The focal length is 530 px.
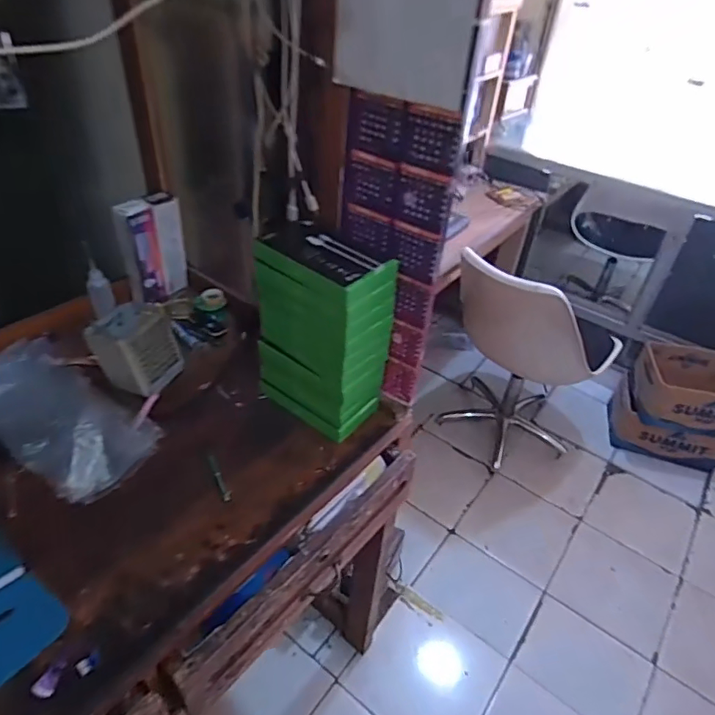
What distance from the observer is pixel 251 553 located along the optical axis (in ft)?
1.956

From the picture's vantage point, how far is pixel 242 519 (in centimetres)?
62.5

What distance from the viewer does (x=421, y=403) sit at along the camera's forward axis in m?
1.859

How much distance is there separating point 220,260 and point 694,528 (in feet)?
5.199

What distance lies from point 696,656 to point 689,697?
0.337 ft

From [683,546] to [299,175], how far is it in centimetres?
159.0

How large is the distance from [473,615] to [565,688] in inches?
10.39

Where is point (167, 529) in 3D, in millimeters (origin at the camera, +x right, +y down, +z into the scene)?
(-221, 199, 612)

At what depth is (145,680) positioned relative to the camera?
20.24 inches

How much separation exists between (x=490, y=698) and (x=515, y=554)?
16.19 inches

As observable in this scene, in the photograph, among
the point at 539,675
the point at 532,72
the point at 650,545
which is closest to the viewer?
the point at 539,675

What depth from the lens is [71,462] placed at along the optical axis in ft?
2.132

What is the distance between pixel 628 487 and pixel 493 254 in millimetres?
908

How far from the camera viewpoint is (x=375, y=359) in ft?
2.272

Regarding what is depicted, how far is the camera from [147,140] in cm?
84.9

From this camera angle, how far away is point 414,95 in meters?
0.539

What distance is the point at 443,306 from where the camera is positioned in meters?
2.108

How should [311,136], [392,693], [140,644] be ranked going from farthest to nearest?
[392,693]
[311,136]
[140,644]

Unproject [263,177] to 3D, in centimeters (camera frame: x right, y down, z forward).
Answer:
(-11.8, -22.6, 66.1)

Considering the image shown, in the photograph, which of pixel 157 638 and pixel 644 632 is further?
pixel 644 632

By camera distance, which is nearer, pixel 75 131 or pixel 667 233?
pixel 75 131

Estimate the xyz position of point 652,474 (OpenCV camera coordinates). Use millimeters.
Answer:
(978, 388, 1750)

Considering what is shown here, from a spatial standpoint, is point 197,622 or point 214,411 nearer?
point 197,622
